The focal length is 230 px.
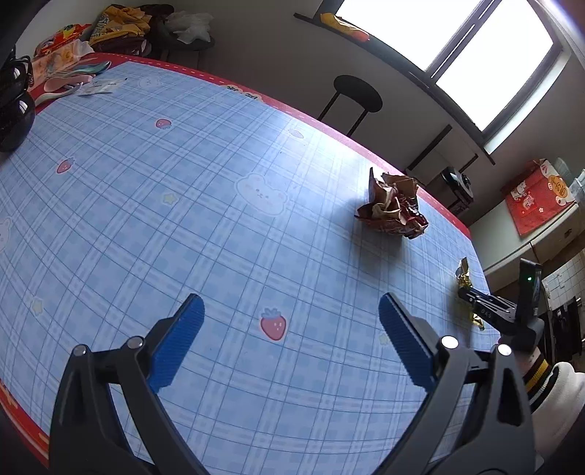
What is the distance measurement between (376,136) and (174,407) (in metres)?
1.408

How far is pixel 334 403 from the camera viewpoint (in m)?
0.169

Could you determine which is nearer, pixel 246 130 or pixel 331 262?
pixel 331 262

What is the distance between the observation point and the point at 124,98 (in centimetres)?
25.5

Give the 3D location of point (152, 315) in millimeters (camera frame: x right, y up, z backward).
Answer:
(-116, -66, -151)

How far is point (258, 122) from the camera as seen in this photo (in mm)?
346

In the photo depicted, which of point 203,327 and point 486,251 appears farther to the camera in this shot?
point 486,251

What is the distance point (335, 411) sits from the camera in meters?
0.164

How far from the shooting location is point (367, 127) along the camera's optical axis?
3.738 feet

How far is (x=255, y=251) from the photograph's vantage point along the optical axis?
0.732ft

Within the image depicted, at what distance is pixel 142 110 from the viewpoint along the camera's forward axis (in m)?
0.258

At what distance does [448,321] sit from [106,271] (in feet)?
1.519

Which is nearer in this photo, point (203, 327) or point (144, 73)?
point (203, 327)

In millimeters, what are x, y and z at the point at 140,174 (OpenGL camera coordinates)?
(-175, 70, -208)

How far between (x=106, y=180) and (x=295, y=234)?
233mm

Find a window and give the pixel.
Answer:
(471, 54)

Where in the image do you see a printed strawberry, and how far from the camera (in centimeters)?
(274,325), 19.2 centimeters

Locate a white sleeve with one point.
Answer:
[559,387]

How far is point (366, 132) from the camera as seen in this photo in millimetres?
1172

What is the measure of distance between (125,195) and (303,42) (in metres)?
1.081
